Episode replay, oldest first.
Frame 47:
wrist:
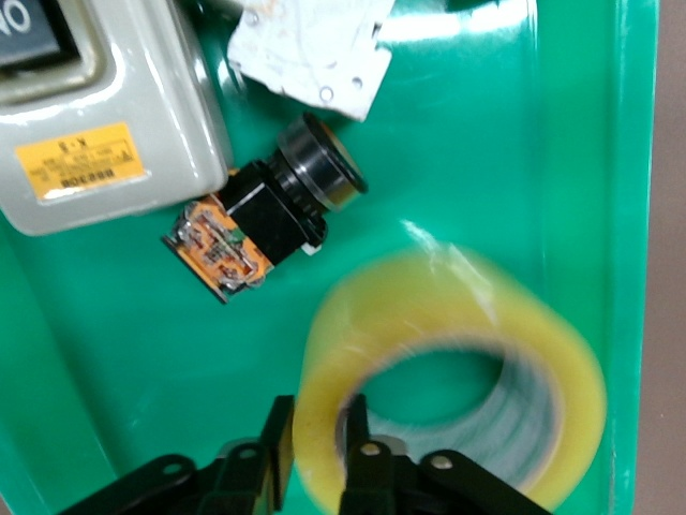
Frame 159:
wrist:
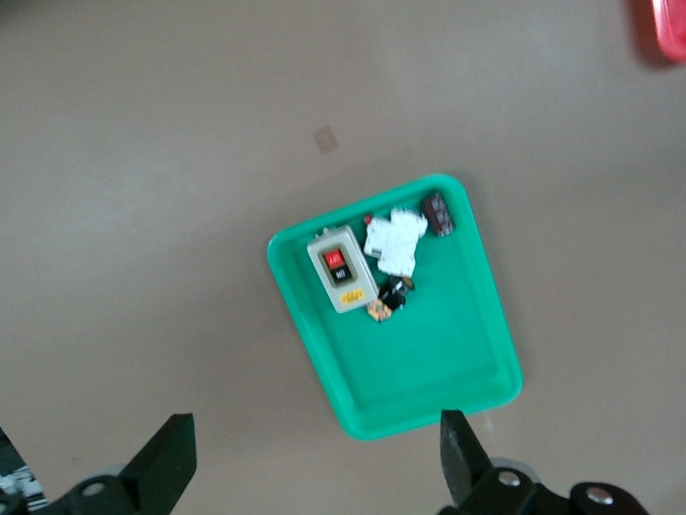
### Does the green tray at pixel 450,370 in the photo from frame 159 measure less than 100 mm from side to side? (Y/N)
N.

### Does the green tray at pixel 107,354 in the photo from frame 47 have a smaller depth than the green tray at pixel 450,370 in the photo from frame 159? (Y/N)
Y.

